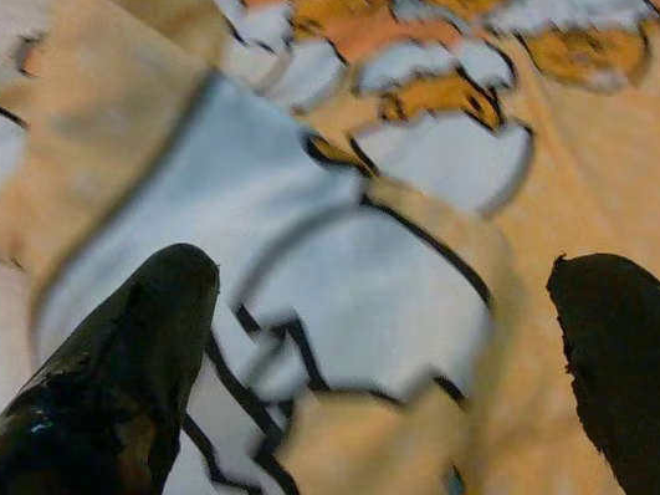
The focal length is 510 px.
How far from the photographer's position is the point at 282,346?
215 millimetres

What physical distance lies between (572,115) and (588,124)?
1.6 cm

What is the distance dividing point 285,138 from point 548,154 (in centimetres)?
20.6

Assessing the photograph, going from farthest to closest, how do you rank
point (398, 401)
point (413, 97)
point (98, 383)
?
point (413, 97)
point (398, 401)
point (98, 383)

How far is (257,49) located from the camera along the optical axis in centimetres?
51.4

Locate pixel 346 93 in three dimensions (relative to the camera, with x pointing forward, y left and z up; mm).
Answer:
(430, -14, 133)

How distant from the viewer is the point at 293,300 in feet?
0.733

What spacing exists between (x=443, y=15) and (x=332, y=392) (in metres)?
0.475

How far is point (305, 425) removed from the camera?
0.673 feet

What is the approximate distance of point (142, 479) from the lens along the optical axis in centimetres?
6.9

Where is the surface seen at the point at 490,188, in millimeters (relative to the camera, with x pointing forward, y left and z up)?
(335, -108, 40)

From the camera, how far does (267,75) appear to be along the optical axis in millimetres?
470

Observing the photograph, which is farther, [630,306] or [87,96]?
[87,96]

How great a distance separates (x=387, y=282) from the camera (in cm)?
23.2

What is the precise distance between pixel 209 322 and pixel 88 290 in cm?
15.4

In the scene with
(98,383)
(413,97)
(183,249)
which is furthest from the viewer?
(413,97)

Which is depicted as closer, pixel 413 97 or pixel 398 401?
pixel 398 401

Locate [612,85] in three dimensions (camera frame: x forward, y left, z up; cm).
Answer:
(40.3, -23.5, 13.5)

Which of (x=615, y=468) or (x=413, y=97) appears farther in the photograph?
(x=413, y=97)

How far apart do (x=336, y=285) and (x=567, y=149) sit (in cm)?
22.6

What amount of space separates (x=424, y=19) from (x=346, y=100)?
0.624ft

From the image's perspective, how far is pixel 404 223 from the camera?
251 millimetres

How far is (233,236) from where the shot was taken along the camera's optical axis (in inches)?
9.18
